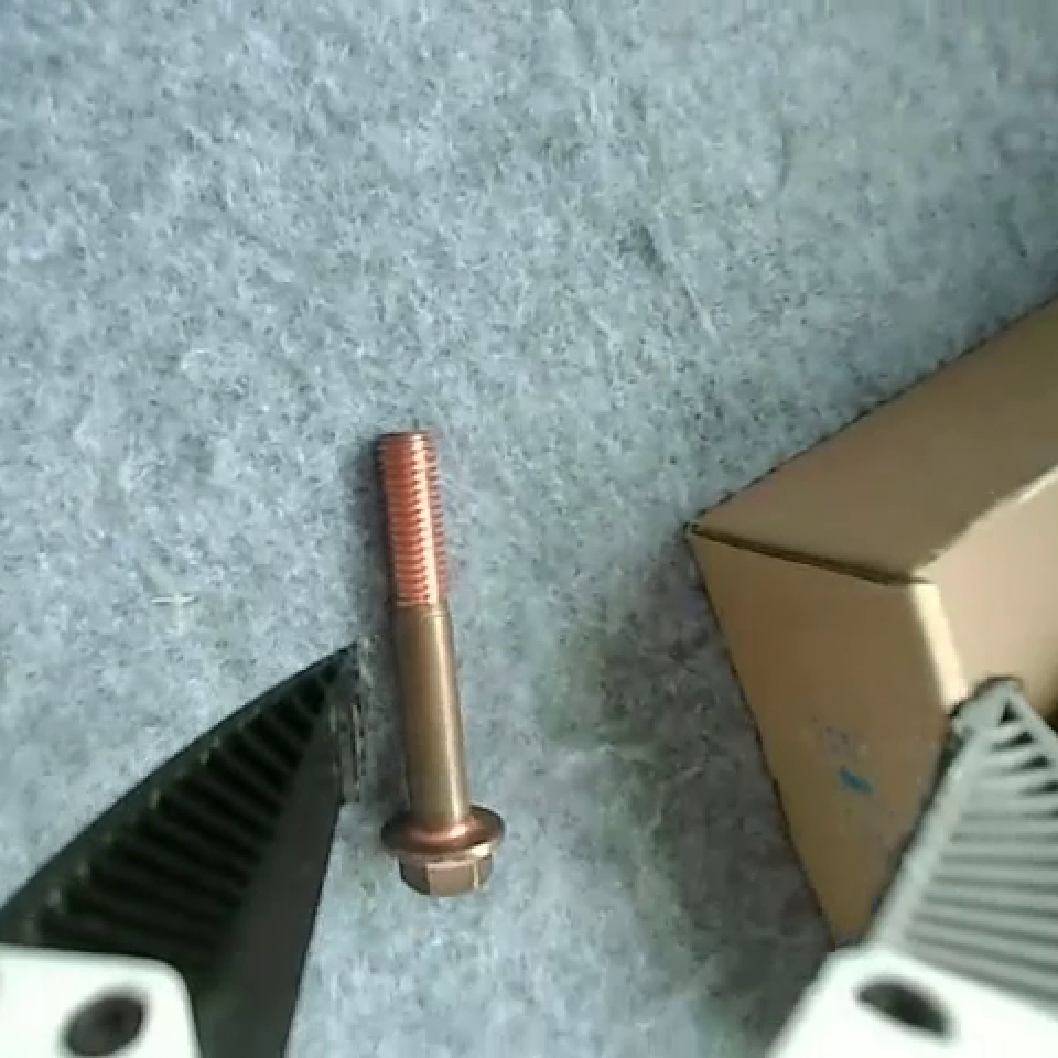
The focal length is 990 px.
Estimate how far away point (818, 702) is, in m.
0.172
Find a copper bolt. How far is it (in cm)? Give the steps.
Pixel: (446, 838)
Opposite edges: (441, 514), (443, 893)
Size in pixels = √((443 − 441)² + (893 − 514)²) = 379 px
True size ≈ 6.1 cm
Depth = focal length × true size ÷ size in pixels = 990 × 6.1 ÷ 379 = 15.9 cm
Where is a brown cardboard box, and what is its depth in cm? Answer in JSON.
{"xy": [915, 560], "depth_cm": 13.9}
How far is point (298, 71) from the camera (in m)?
0.147
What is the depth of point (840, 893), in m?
0.200
